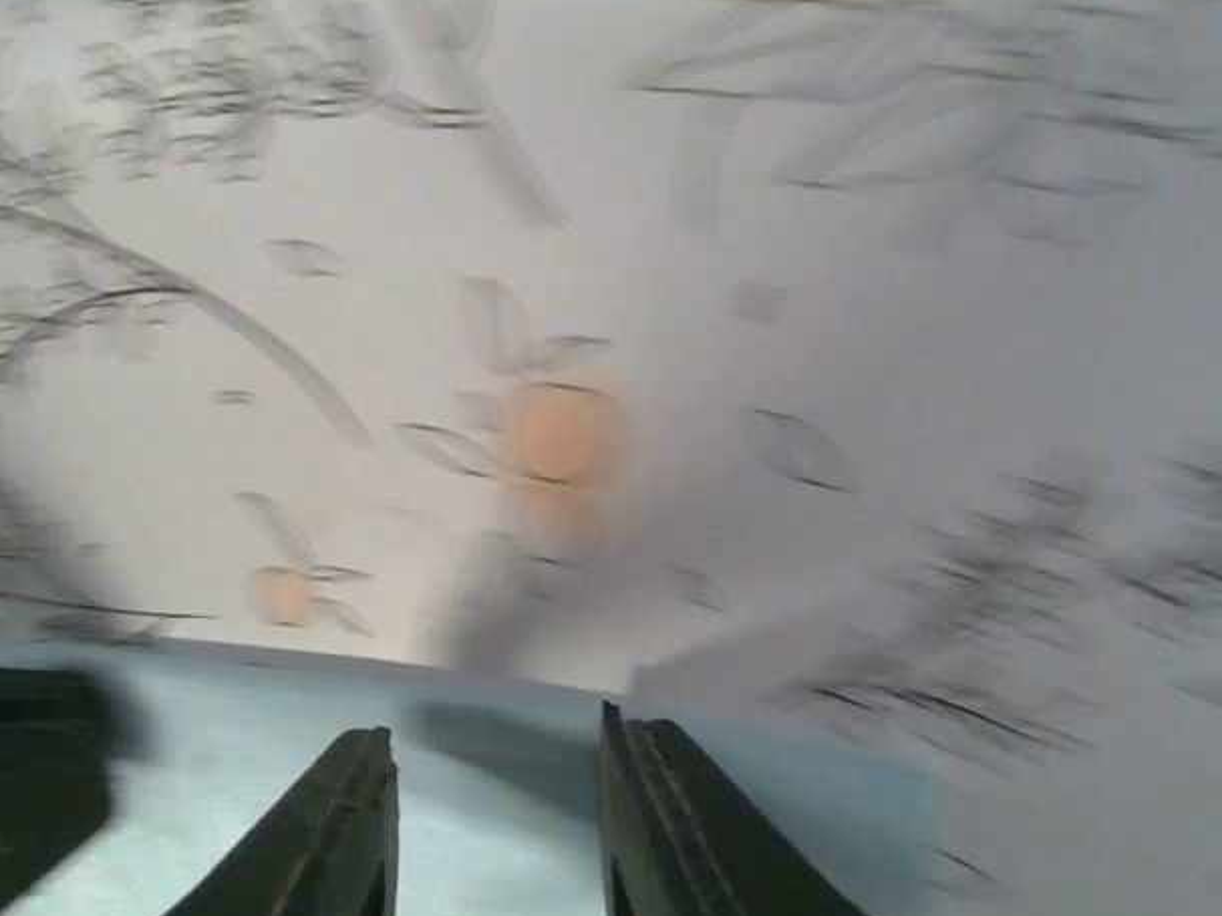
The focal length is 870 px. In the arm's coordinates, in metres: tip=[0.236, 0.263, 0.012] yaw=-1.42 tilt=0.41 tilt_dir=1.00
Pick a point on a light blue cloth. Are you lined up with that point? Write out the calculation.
Light blue cloth: pixel (500, 882)
Going straight down, the gripper lands at: (534, 751)
Gap right in the image ≈ -0.005 m
Gap up in the image ≈ -0.018 m
Image right, in the arm's axes = (cos(yaw), sin(yaw)) = (cos(-1.42), sin(-1.42)) = (0.150, -0.989)
Image up, in the arm's axes = (-sin(yaw), cos(yaw)) = (0.989, 0.150)
Move = gap right × image right + gap up × image up = -0.005 × (0.150, -0.989) + (-0.018) × (0.989, 0.150) = (-0.019, 0.002) m
Target = tip + move = (0.236, 0.263) + (-0.019, 0.002) = (0.217, 0.265) m
Distance to move = √((-0.019)² + 0.002²) = 0.019 m
Lined up (within 0.02 m)? 0.019 < 0.02, so yes
